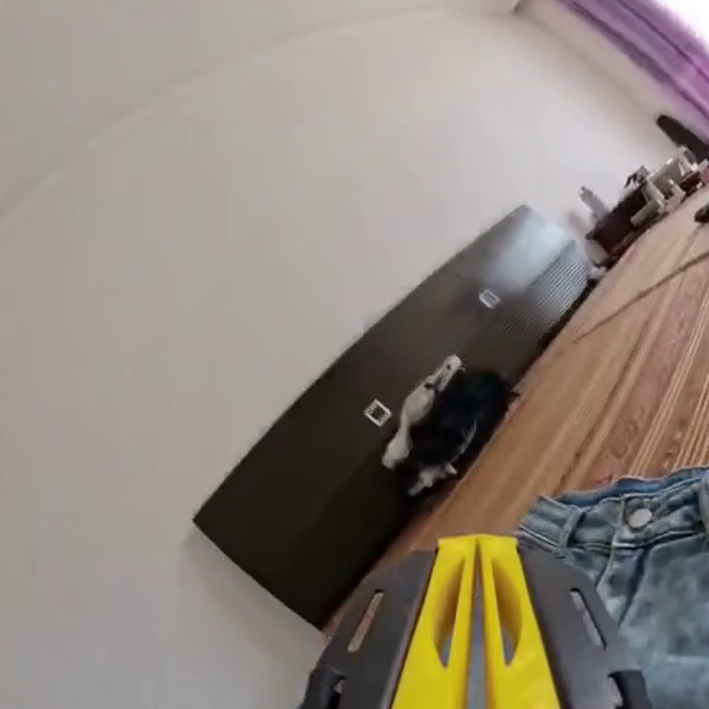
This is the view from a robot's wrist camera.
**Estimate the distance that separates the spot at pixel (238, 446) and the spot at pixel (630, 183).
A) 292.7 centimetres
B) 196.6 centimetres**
A

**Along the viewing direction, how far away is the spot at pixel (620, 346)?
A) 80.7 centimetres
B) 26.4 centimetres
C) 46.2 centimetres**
A

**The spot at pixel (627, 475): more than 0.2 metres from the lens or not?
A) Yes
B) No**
A

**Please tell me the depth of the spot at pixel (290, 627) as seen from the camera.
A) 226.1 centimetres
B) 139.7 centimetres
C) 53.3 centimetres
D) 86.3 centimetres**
B

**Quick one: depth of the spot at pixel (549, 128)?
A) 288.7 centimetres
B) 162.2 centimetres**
A

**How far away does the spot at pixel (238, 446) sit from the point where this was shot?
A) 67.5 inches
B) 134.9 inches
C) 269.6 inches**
A

